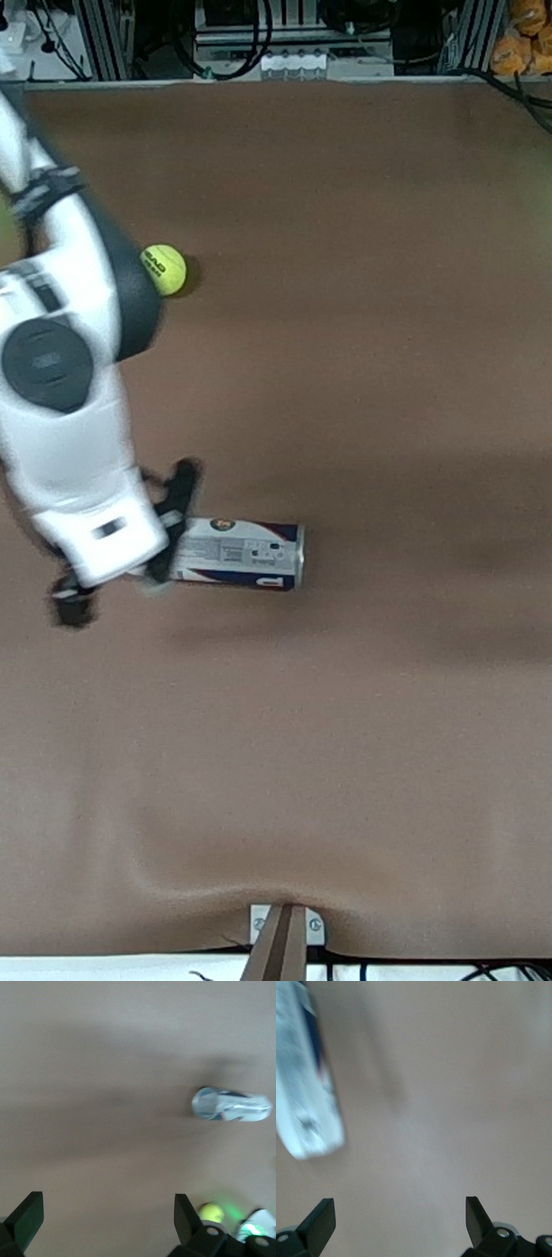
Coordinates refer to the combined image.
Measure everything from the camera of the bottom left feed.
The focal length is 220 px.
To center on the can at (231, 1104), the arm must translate right.
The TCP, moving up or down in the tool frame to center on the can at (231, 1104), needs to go 71 mm up.
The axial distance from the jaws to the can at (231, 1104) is 355 mm.
